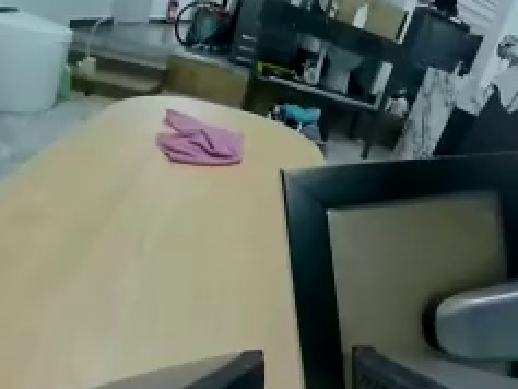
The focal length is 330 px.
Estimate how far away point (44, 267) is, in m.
0.259
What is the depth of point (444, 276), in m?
0.126
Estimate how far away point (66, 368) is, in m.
0.193
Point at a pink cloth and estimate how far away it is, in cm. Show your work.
Location: (199, 140)
Edge pixels: (161, 132), (242, 158)
Apparent size = √((242 − 161)² + (158 − 132)²) = 85 px
True size ≈ 15.6 cm
Depth = focal length × true size / apparent size = 330 × 15.6 / 85 = 60.6 cm
